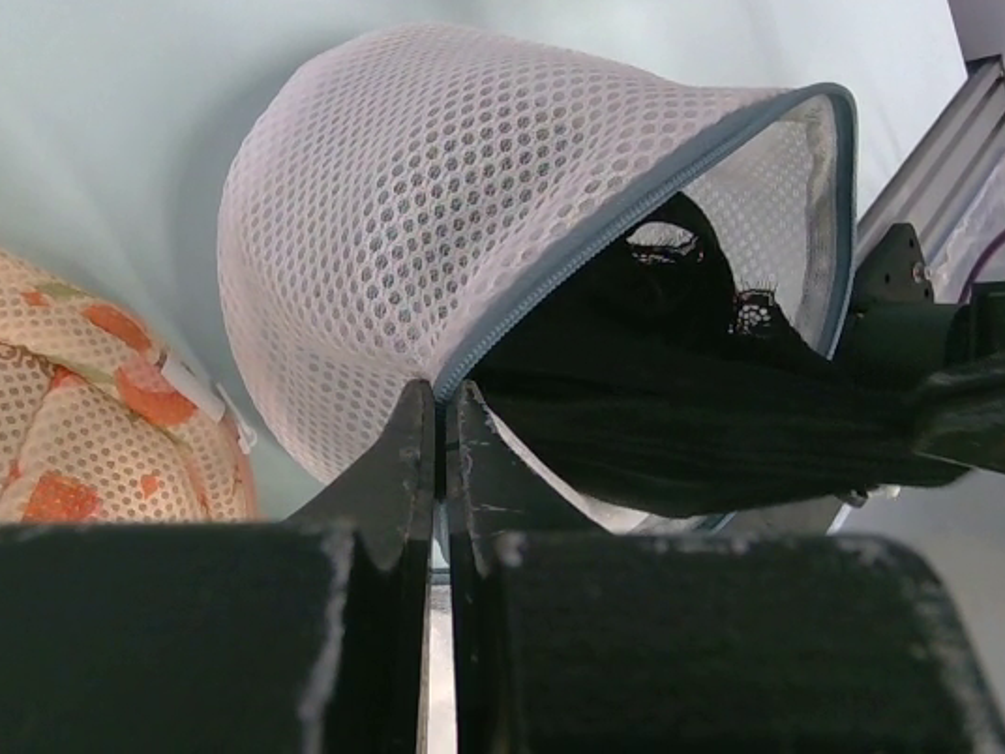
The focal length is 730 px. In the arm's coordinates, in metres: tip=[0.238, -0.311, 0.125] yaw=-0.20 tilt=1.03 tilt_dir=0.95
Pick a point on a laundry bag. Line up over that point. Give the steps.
Laundry bag: at (8, 398)
Where the gripper would land: (386, 388)
Gap right in the image ≈ -0.073 m
Gap up in the image ≈ -0.004 m
Image right, in the arm's axes = (cos(yaw), sin(yaw)) = (cos(-0.20), sin(-0.20)) = (0.980, -0.199)
Image up, in the arm's axes = (-sin(yaw), cos(yaw)) = (0.199, 0.980)
Move = gap right × image right + gap up × image up = -0.073 × (0.980, -0.199) + (-0.004) × (0.199, 0.980) = (-0.072, 0.011) m
New position = tip + move = (0.238, -0.311) + (-0.072, 0.011) = (0.166, -0.300) m
Length of the move = √((-0.072)² + 0.011²) = 0.073 m
Lined up already (within 0.02 m)? 0.073 ≥ 0.02, so no
